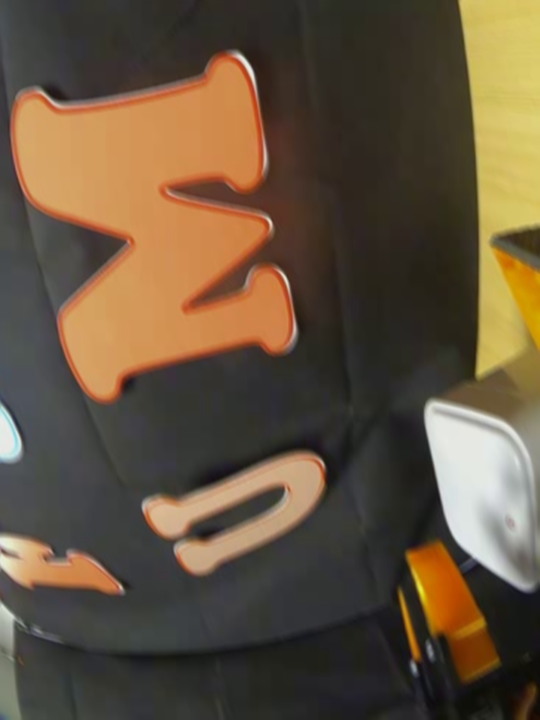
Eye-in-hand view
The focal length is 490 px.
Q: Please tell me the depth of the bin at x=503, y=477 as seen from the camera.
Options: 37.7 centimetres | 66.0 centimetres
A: 37.7 centimetres
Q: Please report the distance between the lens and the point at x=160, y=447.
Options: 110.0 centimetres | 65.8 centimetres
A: 65.8 centimetres
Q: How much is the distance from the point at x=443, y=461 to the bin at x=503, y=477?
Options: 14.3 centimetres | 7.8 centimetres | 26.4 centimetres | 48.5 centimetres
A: 14.3 centimetres
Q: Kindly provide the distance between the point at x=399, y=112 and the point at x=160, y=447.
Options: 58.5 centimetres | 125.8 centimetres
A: 58.5 centimetres
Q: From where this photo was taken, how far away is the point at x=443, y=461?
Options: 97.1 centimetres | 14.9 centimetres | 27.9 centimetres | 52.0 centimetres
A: 52.0 centimetres
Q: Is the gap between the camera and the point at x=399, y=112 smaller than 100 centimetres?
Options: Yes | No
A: Yes
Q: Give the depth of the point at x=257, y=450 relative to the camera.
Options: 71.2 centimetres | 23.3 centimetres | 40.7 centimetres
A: 71.2 centimetres
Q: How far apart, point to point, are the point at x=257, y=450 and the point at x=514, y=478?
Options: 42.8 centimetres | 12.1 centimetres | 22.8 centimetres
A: 42.8 centimetres
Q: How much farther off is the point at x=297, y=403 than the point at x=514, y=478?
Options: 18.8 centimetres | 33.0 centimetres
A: 33.0 centimetres
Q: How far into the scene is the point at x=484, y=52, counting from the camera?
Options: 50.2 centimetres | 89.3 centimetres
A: 50.2 centimetres
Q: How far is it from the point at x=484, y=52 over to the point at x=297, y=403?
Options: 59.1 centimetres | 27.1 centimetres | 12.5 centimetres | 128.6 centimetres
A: 59.1 centimetres
